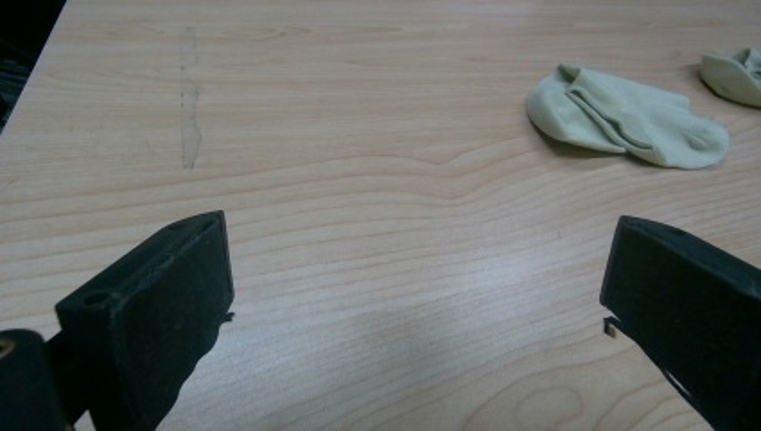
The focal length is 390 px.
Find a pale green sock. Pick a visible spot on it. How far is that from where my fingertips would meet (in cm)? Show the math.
Where the fingertips would meet: at (413, 241), depth ≈ 11.4 cm
Pale green sock: at (603, 112), depth ≈ 23.4 cm
Forward = object depth − fingertip depth = 23.4 − 11.4 = 12.0 cm
Right of the fingertips ≈ 12.5 cm
Down from the fingertips ≈ -7.0 cm
Distance = √(forward² + right² + down²) = √(12.0² + 12.5² + (-7.0)²) = 18.7 cm
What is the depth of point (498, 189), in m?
0.194
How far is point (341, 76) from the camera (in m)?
0.252
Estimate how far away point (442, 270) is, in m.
0.157
